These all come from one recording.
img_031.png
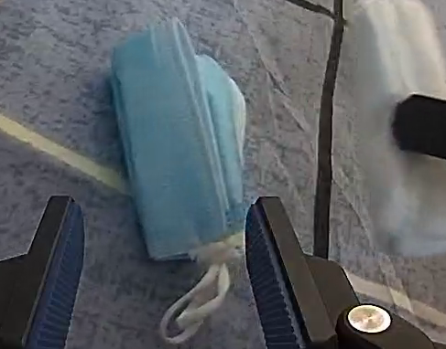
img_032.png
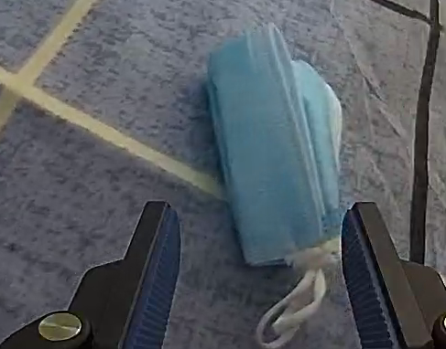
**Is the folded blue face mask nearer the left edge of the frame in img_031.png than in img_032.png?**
Yes.

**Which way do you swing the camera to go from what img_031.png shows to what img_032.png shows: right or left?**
Left.

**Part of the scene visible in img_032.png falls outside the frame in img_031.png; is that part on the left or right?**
Left.

